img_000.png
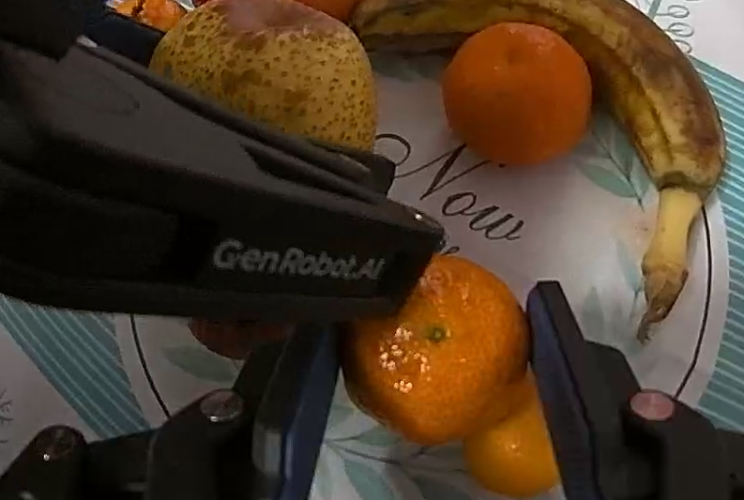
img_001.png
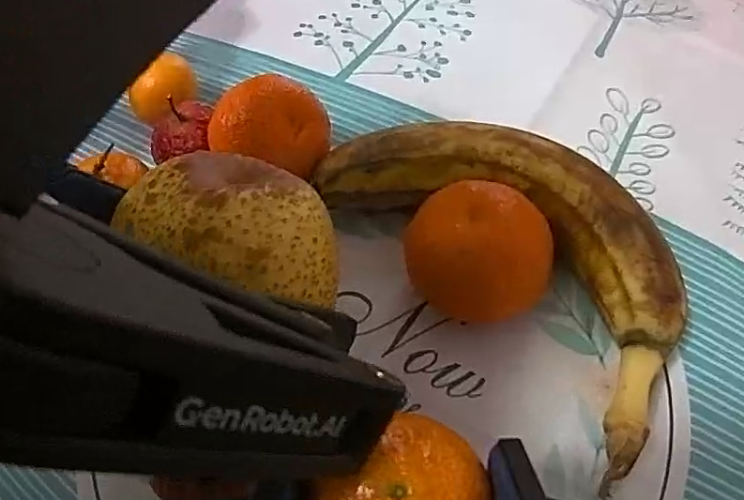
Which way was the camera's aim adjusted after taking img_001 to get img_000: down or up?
down
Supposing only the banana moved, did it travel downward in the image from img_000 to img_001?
yes
